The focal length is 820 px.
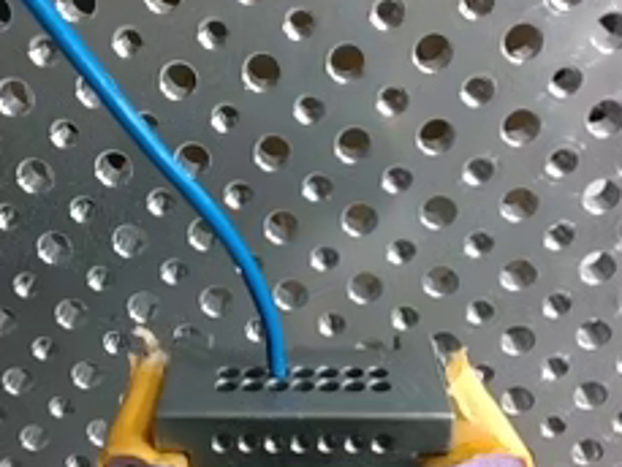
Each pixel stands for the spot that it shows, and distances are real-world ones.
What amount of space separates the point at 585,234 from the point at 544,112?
0.04 meters

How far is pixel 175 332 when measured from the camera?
0.735ft

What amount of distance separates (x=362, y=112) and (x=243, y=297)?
5.9 centimetres

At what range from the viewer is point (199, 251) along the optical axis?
0.700 feet

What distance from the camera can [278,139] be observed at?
8.19 inches

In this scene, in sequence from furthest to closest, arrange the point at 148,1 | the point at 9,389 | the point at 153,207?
the point at 9,389
the point at 153,207
the point at 148,1

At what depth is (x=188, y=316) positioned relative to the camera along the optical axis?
0.728 feet

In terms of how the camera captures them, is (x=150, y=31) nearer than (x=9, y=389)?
Yes

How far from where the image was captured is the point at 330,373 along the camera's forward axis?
122 mm

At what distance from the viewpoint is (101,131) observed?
0.658 ft

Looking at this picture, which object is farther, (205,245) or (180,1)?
(205,245)

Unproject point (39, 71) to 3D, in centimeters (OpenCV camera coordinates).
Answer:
(-6.5, -3.8, 19.5)

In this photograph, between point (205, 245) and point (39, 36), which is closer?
point (39, 36)

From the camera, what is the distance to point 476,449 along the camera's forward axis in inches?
4.44

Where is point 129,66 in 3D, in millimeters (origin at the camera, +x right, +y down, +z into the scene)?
(-43, -39, 194)

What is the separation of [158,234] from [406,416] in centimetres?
11.6

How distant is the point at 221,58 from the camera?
19.4 cm

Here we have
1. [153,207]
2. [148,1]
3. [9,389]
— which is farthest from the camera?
[9,389]

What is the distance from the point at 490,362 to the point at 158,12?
0.13 meters

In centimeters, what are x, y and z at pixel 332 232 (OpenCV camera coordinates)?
(0.6, 0.0, 21.2)

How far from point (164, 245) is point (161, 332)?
0.087ft

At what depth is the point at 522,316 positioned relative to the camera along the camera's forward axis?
0.22 meters

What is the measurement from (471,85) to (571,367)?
3.36 inches
